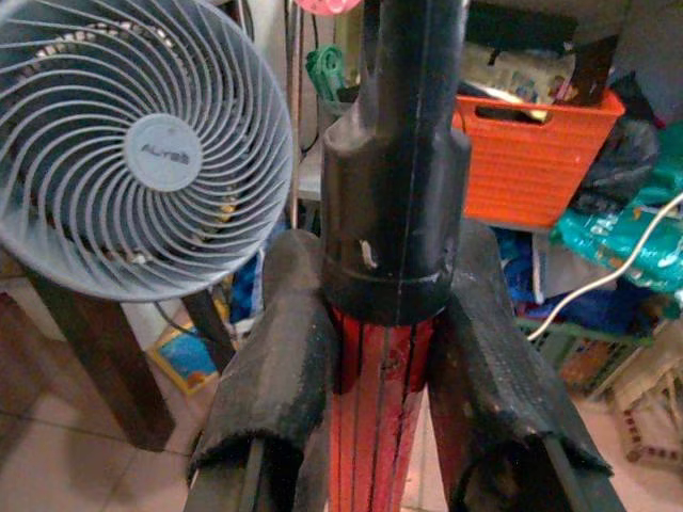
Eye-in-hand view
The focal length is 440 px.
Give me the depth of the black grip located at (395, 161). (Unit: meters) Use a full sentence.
The black grip located at (395, 161) lies at roughly 0.06 m from the camera.
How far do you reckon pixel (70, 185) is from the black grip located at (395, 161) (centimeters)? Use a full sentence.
The vector from pixel (70, 185) to the black grip located at (395, 161) has a length of 37 cm.
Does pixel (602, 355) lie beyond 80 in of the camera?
nope
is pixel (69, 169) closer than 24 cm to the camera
nope
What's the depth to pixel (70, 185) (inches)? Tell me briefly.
Pixel (70, 185) appears at a camera distance of 14 in.
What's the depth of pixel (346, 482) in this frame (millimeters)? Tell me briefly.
The camera sees pixel (346, 482) at a depth of 113 mm.
